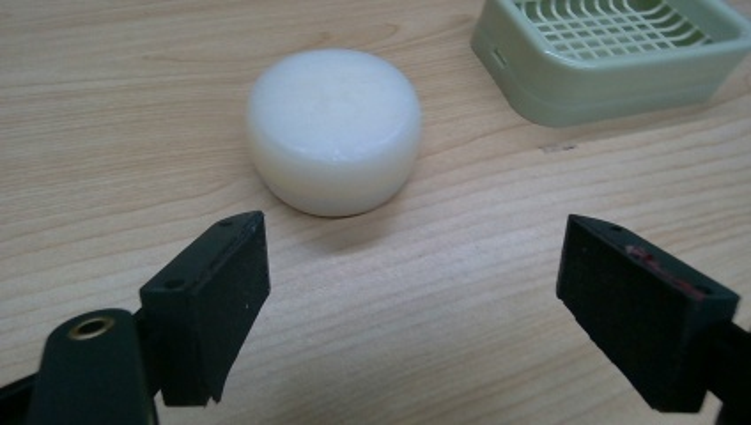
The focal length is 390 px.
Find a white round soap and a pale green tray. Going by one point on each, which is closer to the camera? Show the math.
White round soap: at (335, 119), depth ≈ 13.3 cm
Pale green tray: at (587, 59), depth ≈ 16.9 cm
Comparison: 13.3 < 16.9
Closer to the camera: white round soap
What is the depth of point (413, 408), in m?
0.12
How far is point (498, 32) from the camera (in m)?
0.20
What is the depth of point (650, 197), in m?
0.17
